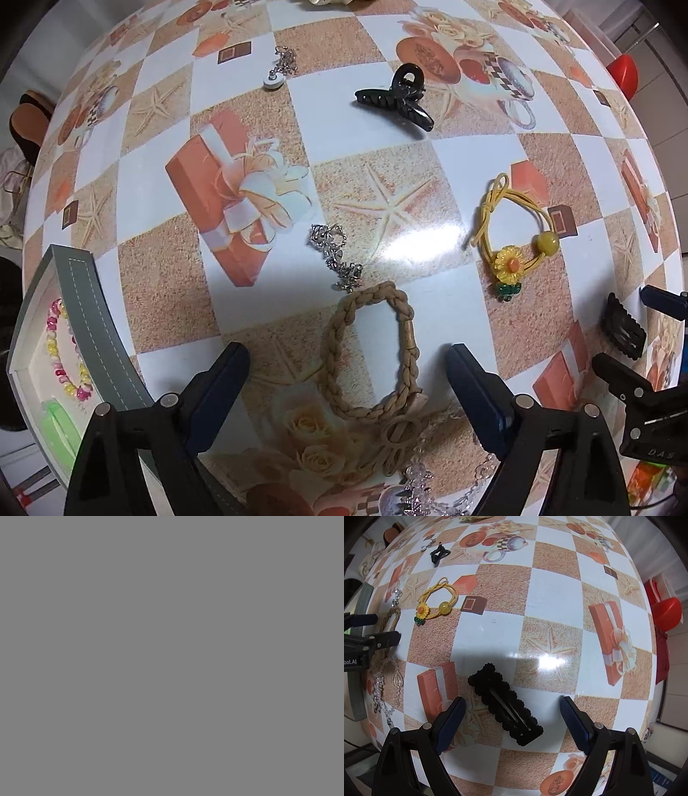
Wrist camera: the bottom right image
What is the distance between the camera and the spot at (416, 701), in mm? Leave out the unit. 117
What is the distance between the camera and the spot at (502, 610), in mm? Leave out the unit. 122
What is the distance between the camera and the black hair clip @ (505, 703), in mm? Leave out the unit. 112
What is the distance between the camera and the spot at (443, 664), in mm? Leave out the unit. 119
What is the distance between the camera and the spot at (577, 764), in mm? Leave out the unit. 109
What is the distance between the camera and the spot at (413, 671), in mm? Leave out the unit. 119
